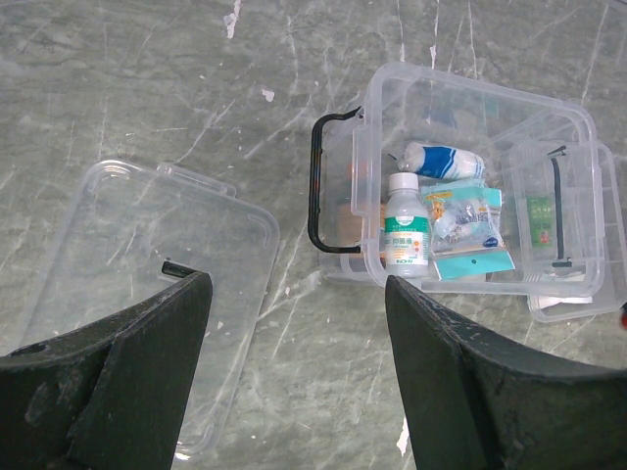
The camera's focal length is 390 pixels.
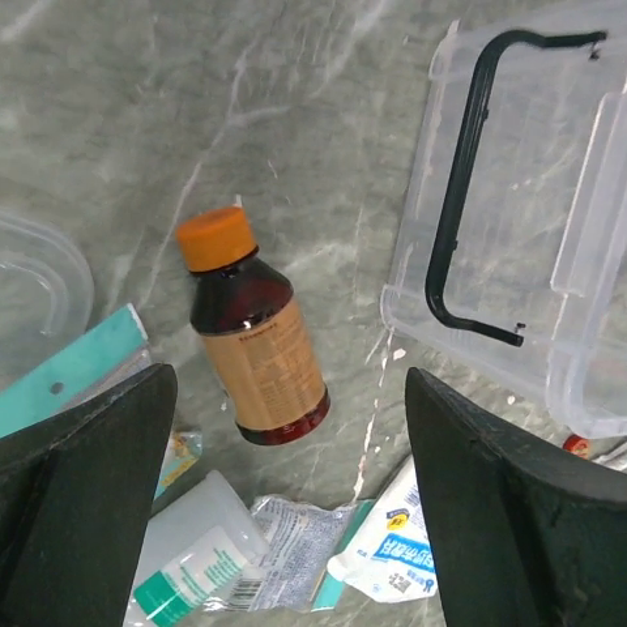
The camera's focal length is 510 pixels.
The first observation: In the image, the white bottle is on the right.
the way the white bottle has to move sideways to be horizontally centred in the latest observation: right.
